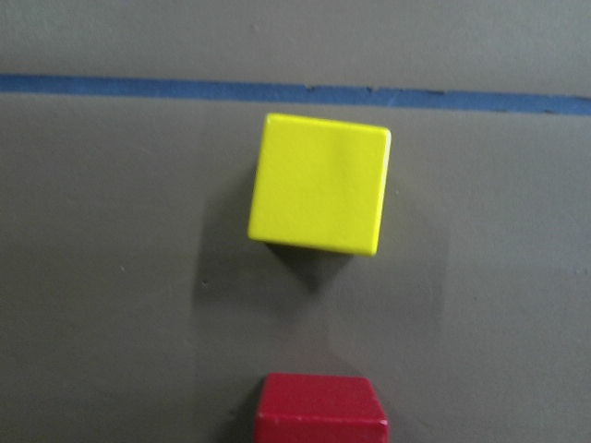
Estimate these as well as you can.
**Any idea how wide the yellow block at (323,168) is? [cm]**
4.8 cm

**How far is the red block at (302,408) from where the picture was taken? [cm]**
16.7 cm

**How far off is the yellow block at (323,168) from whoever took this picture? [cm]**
16.3 cm

